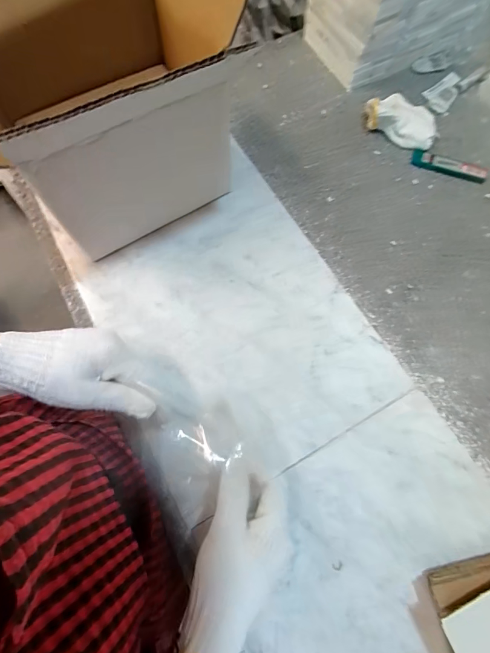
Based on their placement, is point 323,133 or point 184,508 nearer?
point 184,508

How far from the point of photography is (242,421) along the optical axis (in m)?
0.397

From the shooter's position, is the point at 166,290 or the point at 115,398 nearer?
the point at 115,398

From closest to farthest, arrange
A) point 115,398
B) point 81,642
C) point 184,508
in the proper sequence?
point 81,642 → point 115,398 → point 184,508

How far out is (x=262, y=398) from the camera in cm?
40.6

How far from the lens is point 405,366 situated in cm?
43.3

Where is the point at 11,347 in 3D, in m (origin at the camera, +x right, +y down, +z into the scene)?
(-0.186, 0.017, 0.275)

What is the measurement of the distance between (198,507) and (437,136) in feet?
2.109

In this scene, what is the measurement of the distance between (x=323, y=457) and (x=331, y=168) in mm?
424

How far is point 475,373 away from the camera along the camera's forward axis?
43.7 cm

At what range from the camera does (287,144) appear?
0.550 meters

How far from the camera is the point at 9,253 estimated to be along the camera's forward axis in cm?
163.2

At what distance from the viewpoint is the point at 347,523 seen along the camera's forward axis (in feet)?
1.190

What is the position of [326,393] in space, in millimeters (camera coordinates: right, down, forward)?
(97, 80, 409)

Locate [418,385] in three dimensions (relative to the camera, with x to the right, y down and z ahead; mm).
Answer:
(212, 72, 423)

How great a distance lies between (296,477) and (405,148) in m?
0.523

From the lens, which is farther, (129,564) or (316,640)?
(316,640)

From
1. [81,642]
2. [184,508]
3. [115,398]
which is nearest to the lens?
[81,642]

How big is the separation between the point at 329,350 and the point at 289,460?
5.47 inches

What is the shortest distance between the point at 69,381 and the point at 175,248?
0.245 metres

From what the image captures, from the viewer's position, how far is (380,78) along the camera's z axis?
60.7cm

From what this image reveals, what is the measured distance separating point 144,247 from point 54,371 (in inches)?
9.43

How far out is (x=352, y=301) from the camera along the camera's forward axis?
45.6 centimetres
